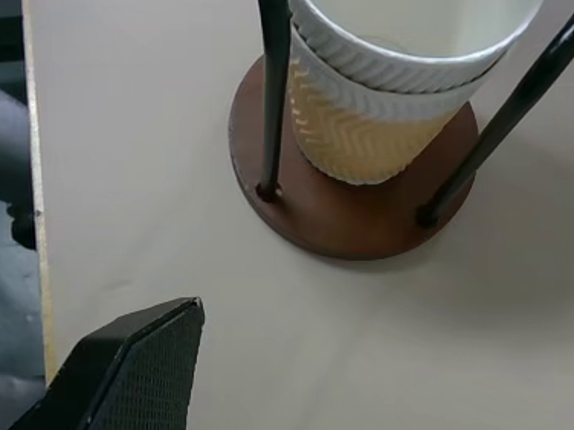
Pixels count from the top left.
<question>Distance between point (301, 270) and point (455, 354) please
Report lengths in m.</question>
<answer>Roughly 0.073 metres</answer>
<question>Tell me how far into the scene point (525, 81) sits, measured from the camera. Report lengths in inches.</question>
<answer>Roughly 6.0 inches</answer>
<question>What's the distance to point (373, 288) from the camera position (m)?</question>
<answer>Roughly 0.246 metres</answer>
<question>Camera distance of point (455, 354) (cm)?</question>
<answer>Roughly 24.1 centimetres</answer>
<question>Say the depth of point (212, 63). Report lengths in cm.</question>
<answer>Roughly 27.2 centimetres</answer>
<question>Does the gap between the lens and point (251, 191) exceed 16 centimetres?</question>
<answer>Yes</answer>
